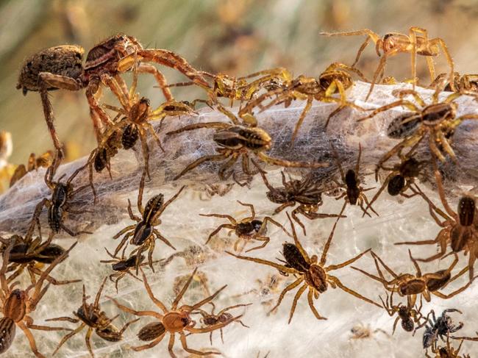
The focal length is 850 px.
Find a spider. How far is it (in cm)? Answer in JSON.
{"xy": [96, 73], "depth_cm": 12.0}
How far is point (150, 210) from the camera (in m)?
0.102
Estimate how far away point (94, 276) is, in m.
0.115
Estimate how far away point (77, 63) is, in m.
0.122
